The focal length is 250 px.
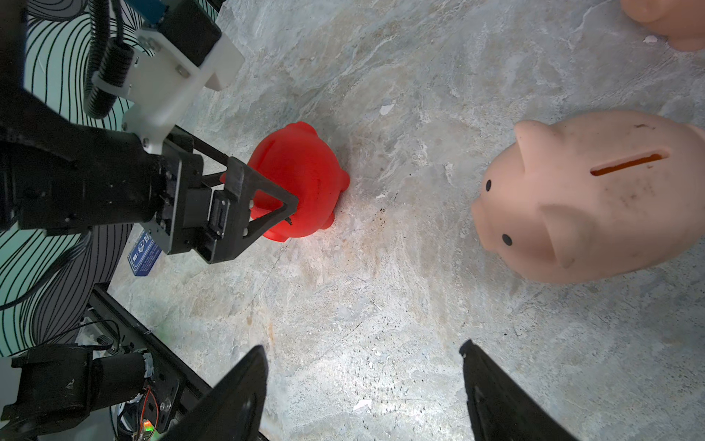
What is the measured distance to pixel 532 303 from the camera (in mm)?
213

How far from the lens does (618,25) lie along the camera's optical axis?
9.41 inches

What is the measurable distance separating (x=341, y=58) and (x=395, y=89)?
120 millimetres

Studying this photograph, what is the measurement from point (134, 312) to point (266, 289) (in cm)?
32.5

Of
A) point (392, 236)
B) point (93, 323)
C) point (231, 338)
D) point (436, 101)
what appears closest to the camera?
point (392, 236)

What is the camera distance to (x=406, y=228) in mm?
275

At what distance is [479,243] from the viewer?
0.241 meters

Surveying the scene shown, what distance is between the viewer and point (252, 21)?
0.535 m

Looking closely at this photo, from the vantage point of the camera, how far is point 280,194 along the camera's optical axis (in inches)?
8.34

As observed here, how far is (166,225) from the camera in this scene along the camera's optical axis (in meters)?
0.166

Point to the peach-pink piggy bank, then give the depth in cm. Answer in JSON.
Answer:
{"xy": [592, 214], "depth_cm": 13.1}

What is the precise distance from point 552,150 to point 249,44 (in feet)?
1.937

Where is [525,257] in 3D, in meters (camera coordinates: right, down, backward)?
(0.106, 0.023, -0.157)

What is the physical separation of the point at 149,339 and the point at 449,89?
0.583 meters

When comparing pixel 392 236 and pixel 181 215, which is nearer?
pixel 181 215

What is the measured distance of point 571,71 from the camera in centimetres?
24.7

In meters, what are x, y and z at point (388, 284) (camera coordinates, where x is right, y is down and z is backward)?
(0.032, 0.066, -0.267)

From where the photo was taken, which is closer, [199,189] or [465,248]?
[199,189]
